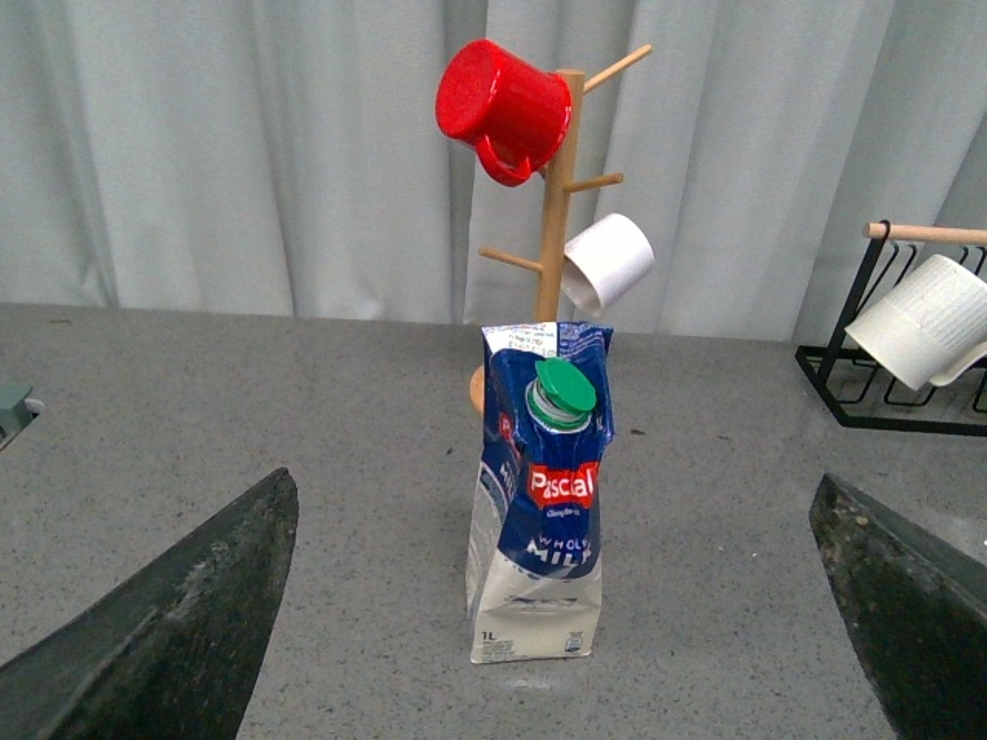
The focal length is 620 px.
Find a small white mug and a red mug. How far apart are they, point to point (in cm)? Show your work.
Small white mug: at (922, 330), depth ≈ 51.9 cm
Red mug: at (509, 108), depth ≈ 40.0 cm
Difference in the image plane ≈ 38.0 cm
Depth difference = 51.9 − 40.0 = 11.9 cm
Straight-line distance = √(difference in the image plane² + depth difference²) = √(38.0² + 11.9²) = 39.8 cm
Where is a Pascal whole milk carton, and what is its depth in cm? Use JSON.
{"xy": [532, 563], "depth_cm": 29.5}
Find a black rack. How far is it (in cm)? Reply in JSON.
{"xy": [861, 393], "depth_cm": 63.1}
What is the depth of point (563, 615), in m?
0.344
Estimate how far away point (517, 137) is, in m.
0.417
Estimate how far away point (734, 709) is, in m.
0.356
